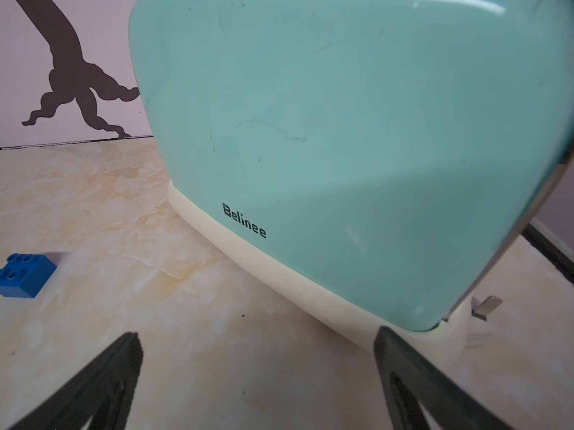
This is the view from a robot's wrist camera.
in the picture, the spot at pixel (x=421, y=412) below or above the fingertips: Below.
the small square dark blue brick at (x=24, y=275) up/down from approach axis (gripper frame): 0.06 m down.
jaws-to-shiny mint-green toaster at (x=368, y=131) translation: 0.04 m right; 0.07 m up; 0.03 m forward.
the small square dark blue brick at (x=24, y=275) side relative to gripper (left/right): Left.
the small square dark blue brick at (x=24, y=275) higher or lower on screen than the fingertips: Higher.
